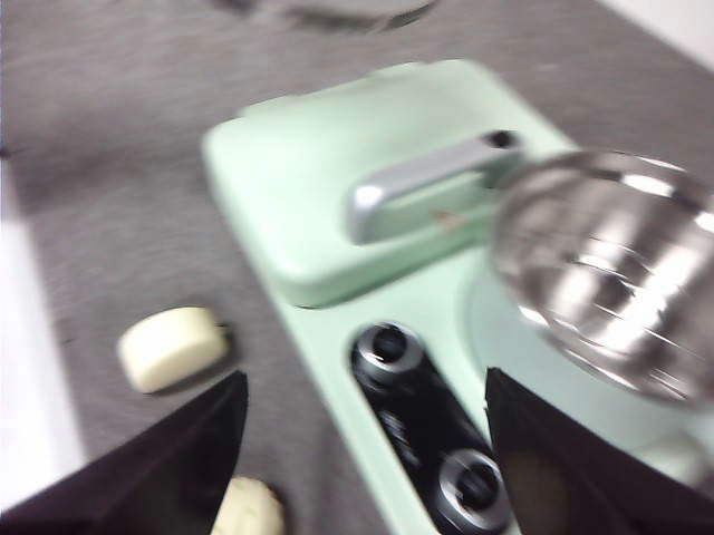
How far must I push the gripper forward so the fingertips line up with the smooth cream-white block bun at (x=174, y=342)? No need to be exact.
7 in
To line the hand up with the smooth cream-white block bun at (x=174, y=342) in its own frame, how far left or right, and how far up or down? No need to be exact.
left: 5 in and down: 4 in
